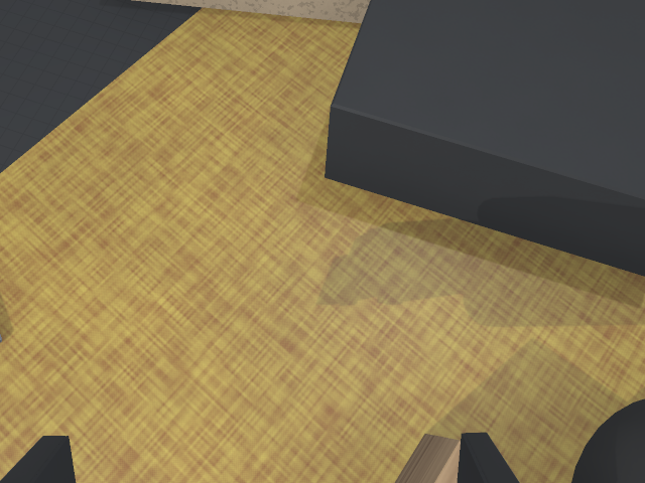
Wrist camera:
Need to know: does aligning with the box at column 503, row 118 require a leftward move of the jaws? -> No.
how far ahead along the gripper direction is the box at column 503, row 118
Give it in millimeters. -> 71 millimeters.
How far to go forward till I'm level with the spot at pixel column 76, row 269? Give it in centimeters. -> 9.3 centimeters.
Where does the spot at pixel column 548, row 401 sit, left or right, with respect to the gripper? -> Right.
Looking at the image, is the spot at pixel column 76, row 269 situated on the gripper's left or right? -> Left.
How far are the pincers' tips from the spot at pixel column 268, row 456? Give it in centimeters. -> 7.1 centimeters.
